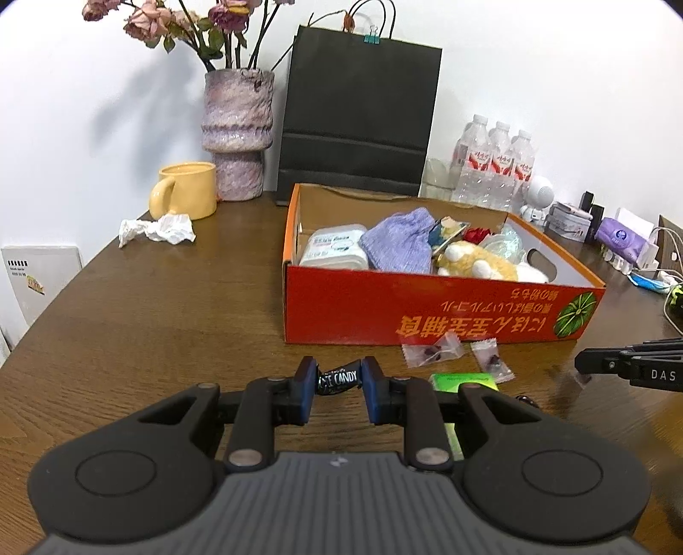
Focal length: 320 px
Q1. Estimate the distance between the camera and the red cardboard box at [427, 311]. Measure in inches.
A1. ~9.4 in.

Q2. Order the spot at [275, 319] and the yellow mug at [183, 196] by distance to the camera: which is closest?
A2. The spot at [275, 319].

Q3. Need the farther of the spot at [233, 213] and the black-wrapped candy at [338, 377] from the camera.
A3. The spot at [233, 213].

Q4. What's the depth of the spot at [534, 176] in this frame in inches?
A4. ~25.1 in.

